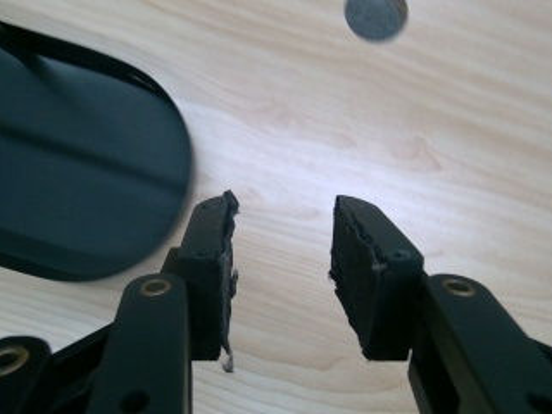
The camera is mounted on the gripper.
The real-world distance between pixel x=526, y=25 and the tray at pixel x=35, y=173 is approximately 39.1 centimetres.
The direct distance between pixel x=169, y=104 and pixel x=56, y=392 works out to 24.2 centimetres.
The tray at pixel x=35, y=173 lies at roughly 25.6 centimetres from the camera.
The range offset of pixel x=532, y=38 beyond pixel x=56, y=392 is 25.2 centimetres.
